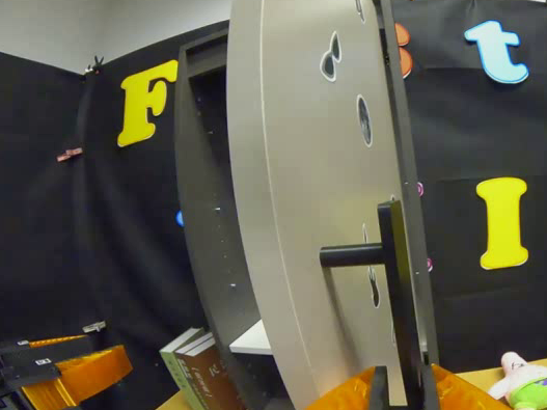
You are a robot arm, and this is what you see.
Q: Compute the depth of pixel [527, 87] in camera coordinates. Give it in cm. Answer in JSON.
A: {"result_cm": 33.0}
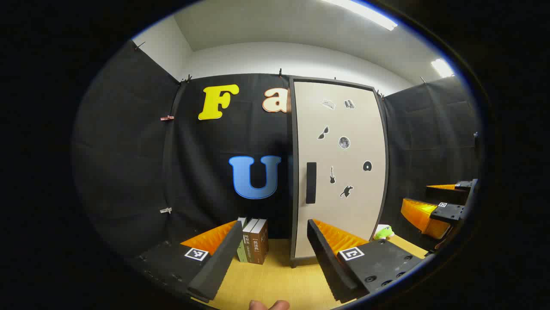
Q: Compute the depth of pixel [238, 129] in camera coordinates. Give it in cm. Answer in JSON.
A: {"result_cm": 87.6}
